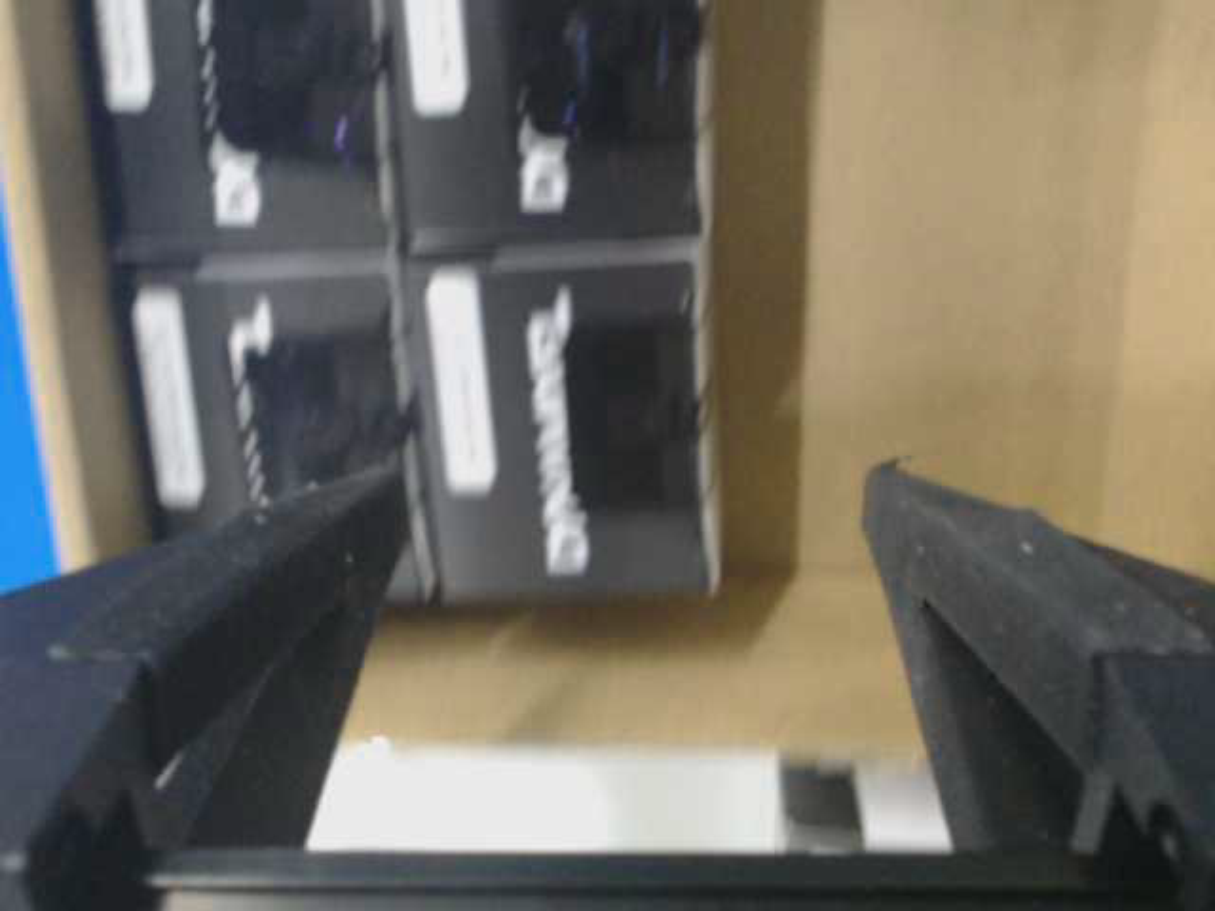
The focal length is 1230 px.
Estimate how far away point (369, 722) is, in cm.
21.8
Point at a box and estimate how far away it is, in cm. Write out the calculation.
Position in the image: (560, 424)
Endpoints: (553, 265), (569, 597)
Apparent span = sqrt((569 - 553)^2 + (597 - 265)^2) = 332 px
True span ≈ 5.8 cm
Depth = focal length * true span / apparent span = 1230 * 5.8 / 332 = 21.5 cm
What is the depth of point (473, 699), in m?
0.222
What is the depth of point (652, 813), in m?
0.283
